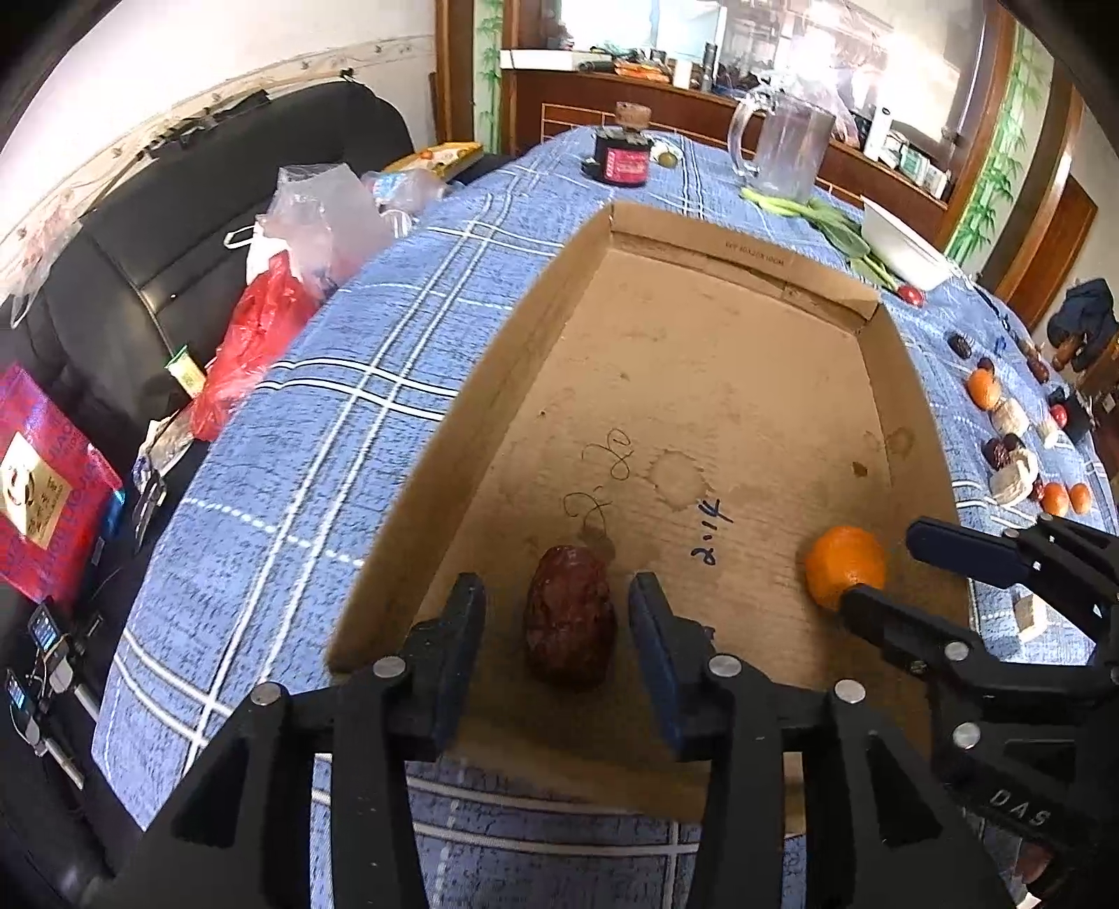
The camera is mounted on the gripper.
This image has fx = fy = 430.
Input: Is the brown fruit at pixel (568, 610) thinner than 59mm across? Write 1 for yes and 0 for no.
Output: 1
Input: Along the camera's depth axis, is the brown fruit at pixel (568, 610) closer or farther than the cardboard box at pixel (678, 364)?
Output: closer
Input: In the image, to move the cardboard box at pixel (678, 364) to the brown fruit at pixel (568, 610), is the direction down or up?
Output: down
